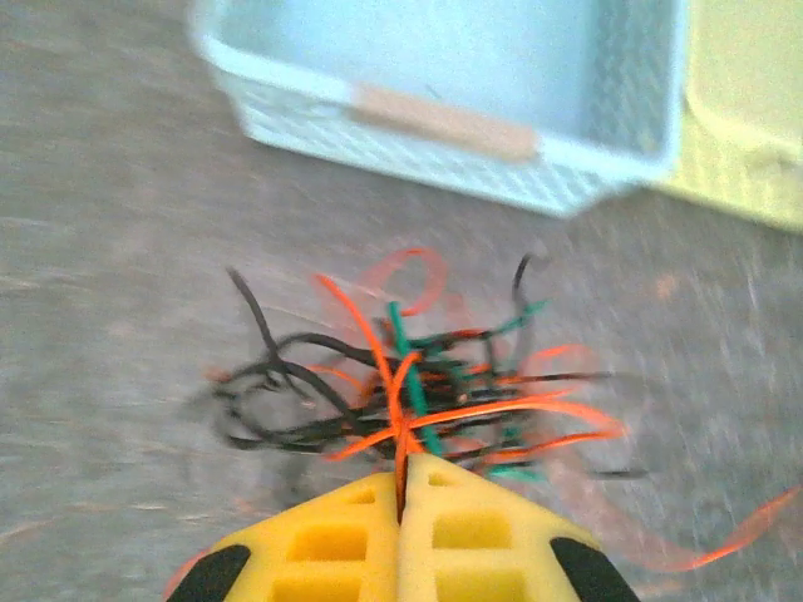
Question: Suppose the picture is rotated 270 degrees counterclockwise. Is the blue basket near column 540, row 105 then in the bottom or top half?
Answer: bottom

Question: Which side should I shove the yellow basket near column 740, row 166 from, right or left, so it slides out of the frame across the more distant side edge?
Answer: right

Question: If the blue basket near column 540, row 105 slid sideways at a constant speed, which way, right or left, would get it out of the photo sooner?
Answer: right

